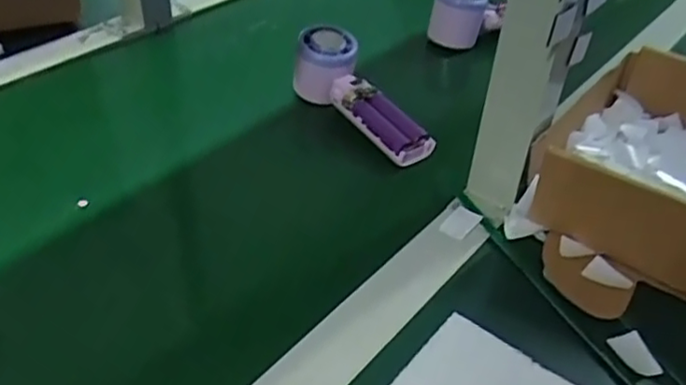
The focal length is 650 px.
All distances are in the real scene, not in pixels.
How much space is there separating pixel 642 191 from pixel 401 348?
17.9 cm

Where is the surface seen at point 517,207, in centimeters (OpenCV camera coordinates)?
(13.0, 1.1, 48.6)

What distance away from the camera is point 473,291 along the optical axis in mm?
428

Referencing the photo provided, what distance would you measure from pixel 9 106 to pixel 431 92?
1.606 ft

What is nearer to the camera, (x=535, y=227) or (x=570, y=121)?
(x=535, y=227)

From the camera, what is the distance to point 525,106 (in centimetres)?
57.7

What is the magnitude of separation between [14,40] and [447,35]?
444 mm

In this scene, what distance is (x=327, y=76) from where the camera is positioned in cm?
58.1

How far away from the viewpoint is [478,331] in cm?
39.4

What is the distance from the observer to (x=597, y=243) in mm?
452

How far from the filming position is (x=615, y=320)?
417 mm

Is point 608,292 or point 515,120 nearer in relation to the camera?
point 608,292

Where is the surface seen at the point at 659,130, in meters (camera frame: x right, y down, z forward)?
(0.268, -0.053, 0.553)

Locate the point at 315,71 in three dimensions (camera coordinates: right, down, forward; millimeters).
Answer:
(-25, -108, 581)

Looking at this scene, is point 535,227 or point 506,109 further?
point 506,109

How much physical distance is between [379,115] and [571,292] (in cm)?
21.4

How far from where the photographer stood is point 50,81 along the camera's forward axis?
70.0 centimetres

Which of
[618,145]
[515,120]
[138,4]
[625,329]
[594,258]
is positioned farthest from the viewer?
[138,4]

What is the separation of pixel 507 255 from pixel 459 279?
43mm

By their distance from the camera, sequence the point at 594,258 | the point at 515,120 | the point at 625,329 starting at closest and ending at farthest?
1. the point at 625,329
2. the point at 594,258
3. the point at 515,120

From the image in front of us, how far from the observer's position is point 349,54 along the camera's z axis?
22.81 inches

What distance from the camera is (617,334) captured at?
0.411 m

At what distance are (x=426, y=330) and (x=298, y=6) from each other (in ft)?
1.699
